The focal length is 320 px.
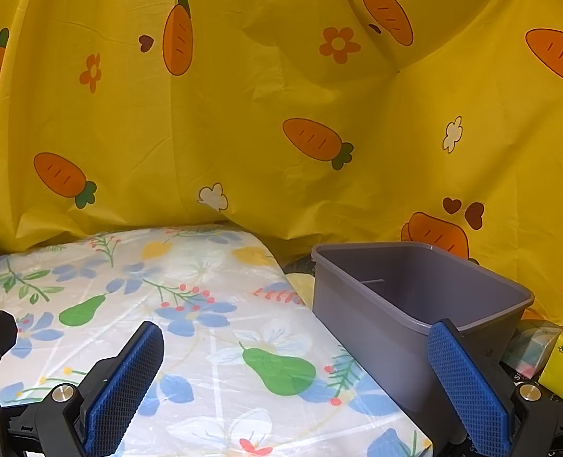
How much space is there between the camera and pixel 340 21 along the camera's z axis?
1.794 ft

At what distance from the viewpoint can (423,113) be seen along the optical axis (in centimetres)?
58.3

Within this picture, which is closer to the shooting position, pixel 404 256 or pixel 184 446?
pixel 184 446

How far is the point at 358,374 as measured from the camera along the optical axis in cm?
29.8

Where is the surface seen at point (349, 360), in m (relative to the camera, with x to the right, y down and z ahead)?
(0.073, 0.142, 0.319)

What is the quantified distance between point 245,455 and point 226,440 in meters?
0.02

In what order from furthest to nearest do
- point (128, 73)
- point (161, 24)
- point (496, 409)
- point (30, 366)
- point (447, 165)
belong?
1. point (447, 165)
2. point (128, 73)
3. point (161, 24)
4. point (30, 366)
5. point (496, 409)

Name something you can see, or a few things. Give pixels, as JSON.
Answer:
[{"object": "grey bin", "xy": [400, 313]}]

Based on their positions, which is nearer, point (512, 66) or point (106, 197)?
point (512, 66)

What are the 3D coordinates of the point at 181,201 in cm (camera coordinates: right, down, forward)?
(-19.4, -5.2, 60.0)

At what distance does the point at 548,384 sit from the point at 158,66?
80.1cm

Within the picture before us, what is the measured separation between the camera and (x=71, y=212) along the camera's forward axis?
0.61m

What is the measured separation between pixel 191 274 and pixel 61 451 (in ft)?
1.50

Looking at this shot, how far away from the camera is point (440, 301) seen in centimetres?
45.8

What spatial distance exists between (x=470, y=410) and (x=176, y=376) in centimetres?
29.3

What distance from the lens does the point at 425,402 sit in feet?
0.78

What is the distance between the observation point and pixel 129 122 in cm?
52.4

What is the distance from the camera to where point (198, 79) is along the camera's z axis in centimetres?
53.5
